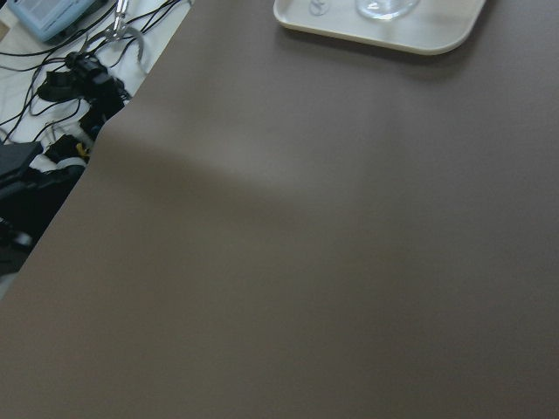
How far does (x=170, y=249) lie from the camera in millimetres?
396

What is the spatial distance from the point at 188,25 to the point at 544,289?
0.52 m

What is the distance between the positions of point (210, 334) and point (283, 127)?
8.65 inches

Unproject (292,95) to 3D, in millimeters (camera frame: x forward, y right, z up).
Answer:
(445, 13, 128)

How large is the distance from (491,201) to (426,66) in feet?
0.53

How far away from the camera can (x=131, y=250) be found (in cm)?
41.0

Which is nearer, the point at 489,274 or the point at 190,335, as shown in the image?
the point at 489,274

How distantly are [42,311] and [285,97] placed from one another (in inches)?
13.14

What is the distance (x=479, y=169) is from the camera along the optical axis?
33.8cm

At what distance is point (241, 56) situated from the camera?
500 millimetres

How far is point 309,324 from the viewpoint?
1.049 ft

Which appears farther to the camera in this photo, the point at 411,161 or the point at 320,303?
the point at 411,161

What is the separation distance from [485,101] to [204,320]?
31.5 cm

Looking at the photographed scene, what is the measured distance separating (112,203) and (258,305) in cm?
22.1

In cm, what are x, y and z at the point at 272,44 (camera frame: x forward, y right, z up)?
(49.3, -0.8, 20.4)

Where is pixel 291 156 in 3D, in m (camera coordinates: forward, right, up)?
(0.405, 0.011, 0.055)

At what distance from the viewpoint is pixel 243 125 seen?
1.466 ft

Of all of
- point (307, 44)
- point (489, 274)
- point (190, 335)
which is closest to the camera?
point (489, 274)

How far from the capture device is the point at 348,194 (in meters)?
0.36

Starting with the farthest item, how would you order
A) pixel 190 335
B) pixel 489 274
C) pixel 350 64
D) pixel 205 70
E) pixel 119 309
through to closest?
pixel 205 70, pixel 350 64, pixel 119 309, pixel 190 335, pixel 489 274

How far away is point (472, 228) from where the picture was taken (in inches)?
12.55

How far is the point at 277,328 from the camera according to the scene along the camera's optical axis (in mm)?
326

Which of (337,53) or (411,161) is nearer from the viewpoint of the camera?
(411,161)
